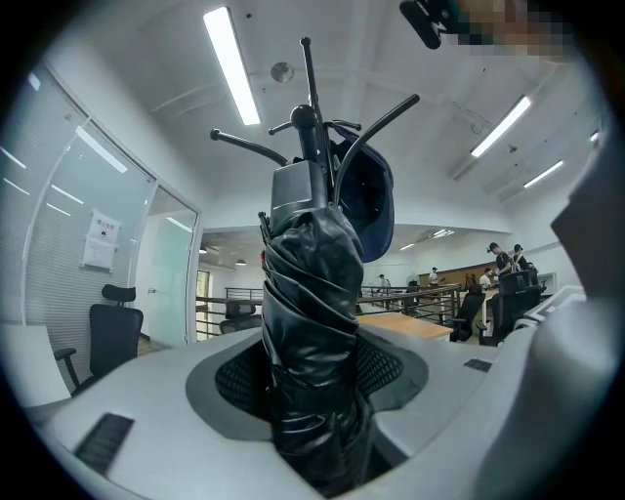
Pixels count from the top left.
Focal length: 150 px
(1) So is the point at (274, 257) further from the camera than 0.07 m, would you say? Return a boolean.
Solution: True
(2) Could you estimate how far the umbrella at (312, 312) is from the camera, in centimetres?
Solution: 7.7 cm, roughly.
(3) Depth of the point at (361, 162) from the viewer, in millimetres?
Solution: Roughly 246 mm from the viewpoint.
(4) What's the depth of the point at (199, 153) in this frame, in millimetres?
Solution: Approximately 1741 mm.
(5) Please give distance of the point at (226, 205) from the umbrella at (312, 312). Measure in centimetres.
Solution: My estimate is 293.0 cm.
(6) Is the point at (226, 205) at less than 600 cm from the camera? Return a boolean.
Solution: True
